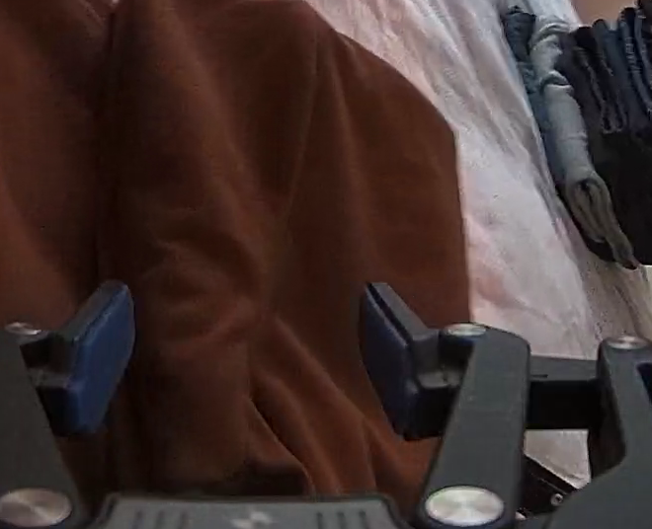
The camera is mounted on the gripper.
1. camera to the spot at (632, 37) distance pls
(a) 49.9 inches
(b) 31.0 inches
b
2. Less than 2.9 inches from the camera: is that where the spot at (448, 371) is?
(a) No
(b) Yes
a
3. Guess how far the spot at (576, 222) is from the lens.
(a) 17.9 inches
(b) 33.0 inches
b
